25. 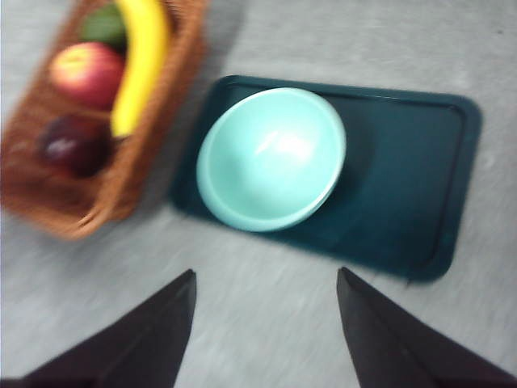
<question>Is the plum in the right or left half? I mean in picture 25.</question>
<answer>left</answer>
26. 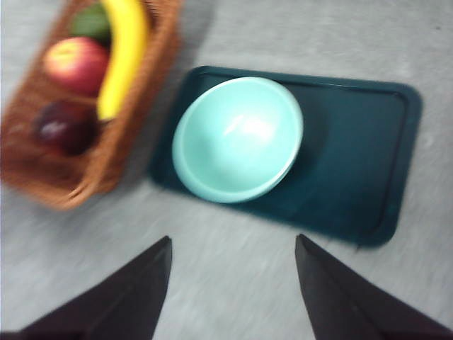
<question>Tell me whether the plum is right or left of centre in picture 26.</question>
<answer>left</answer>
